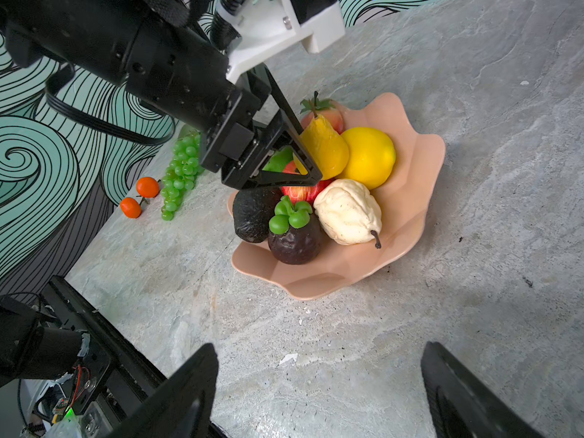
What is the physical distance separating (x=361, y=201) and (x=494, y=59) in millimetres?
294

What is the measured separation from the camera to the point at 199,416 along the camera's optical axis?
0.278 ft

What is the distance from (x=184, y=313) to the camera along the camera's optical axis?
373 mm

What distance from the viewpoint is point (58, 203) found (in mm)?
643

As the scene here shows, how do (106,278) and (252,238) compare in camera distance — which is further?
(106,278)

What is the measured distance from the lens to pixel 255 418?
0.826ft

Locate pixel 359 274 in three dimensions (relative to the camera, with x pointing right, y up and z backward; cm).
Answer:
(6.1, -4.6, -21.3)

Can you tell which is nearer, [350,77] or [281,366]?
[281,366]

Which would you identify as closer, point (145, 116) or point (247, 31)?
point (247, 31)

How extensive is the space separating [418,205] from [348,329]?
0.13 meters

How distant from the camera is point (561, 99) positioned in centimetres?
23.6

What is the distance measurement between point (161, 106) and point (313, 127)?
0.12 meters

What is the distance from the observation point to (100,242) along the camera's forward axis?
0.62 metres

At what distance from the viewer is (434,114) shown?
313 millimetres

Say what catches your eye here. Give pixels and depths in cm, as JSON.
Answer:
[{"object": "yellow pear", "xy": [322, 145], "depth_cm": 23.4}, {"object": "fruit bowl", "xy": [406, 204], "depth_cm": 23.7}]

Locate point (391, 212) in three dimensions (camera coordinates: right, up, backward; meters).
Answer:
(0.107, 0.006, -0.252)

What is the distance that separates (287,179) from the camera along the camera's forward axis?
0.736 ft

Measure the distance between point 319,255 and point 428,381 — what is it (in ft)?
0.62
